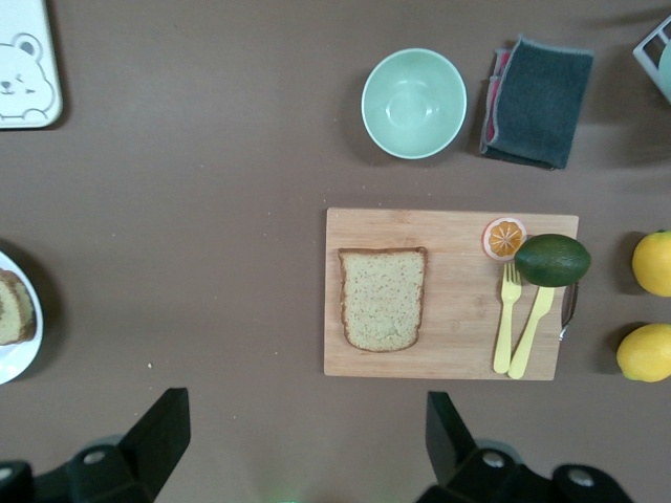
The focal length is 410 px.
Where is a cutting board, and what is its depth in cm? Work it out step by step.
Position in the image: (453, 348)
Edge pixels: (447, 378), (452, 211)
Apparent size = sqrt((452 - 447)^2 + (378 - 211)^2) = 167 px
Real size ≈ 23.7 cm
Depth = focal length * real size / apparent size = 410 * 23.7 / 167 = 58.2 cm
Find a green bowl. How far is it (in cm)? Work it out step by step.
Position in the image: (413, 100)
Edge pixels: (414, 48), (414, 158)
Apparent size = 158 - 48 = 110 px
Real size ≈ 12.1 cm
Depth = focal length * real size / apparent size = 410 * 12.1 / 110 = 45.1 cm
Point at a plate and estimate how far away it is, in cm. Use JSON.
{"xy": [19, 355], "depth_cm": 55.6}
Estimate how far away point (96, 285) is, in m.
0.567
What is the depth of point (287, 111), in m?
0.515
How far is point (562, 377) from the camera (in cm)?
58.4
